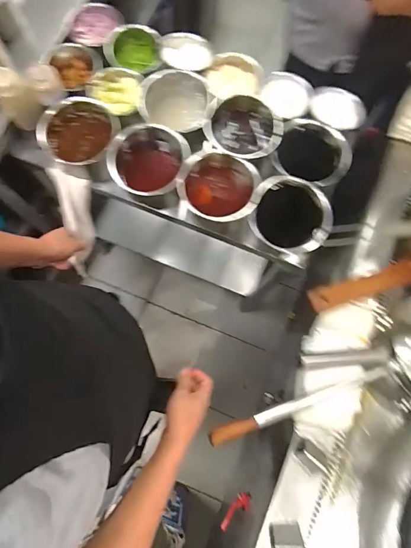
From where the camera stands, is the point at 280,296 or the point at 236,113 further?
the point at 280,296

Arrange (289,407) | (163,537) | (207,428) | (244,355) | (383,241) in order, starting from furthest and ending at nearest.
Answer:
(244,355)
(207,428)
(163,537)
(383,241)
(289,407)

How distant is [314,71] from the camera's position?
95.5 cm

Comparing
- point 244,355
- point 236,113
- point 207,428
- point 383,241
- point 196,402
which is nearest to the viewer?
point 196,402

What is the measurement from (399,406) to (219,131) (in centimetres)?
72.9

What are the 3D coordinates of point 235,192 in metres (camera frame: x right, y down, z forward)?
(0.065, -0.177, 0.759)

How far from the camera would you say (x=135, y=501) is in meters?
0.441

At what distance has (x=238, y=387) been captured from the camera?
139.6cm

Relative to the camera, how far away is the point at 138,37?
818 millimetres

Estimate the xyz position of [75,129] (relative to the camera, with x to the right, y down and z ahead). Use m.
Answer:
(-0.287, -0.319, 0.771)

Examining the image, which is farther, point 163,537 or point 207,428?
point 207,428

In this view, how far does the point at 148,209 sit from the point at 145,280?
79.7 cm

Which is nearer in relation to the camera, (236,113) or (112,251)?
(236,113)

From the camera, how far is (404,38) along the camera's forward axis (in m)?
0.869

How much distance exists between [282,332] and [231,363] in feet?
0.807

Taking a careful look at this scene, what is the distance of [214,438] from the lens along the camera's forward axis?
62.0 cm

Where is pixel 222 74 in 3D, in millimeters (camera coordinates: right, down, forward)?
(40, -459, 803)

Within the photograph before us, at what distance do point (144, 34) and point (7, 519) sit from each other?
92.9cm

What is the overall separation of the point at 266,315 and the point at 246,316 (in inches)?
3.43

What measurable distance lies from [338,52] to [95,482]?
3.326 feet

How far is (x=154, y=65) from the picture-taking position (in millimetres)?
810

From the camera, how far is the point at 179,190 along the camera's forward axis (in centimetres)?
71.5

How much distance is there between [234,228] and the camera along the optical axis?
795 millimetres
